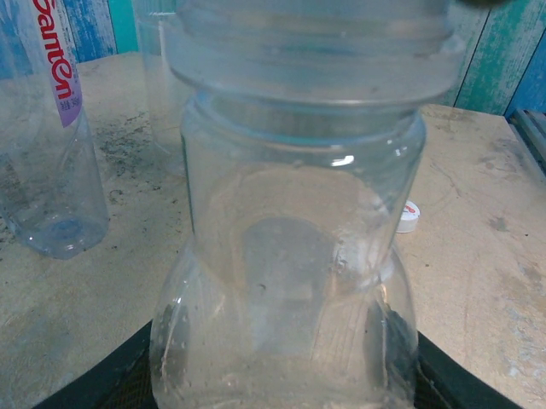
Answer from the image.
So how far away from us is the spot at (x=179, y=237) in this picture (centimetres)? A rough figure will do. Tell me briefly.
The camera is 23 centimeters from the spot at (x=179, y=237).
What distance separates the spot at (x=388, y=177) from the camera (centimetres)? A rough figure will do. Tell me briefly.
About 32 centimeters from the camera.
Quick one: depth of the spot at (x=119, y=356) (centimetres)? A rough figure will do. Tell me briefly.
That's 7 centimeters.
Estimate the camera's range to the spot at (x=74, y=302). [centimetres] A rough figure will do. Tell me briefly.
About 18 centimeters from the camera.
